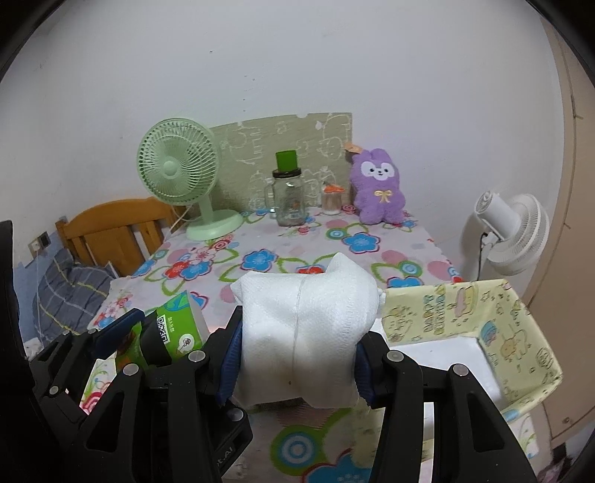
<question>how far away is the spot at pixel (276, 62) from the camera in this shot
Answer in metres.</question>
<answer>I'd estimate 0.469 metres.</answer>
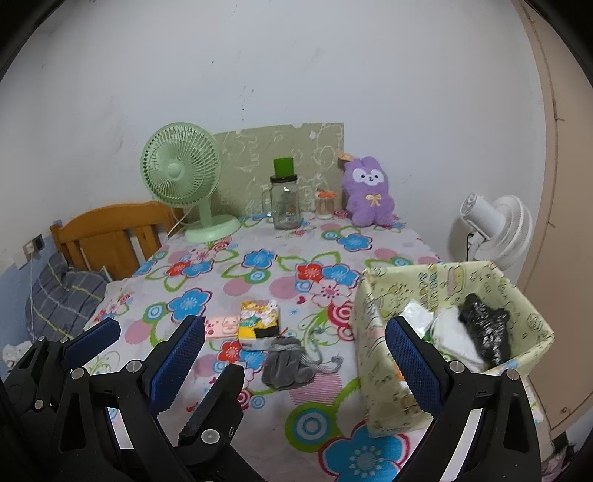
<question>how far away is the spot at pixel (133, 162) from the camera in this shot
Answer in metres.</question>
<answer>I'd estimate 0.636 metres.</answer>
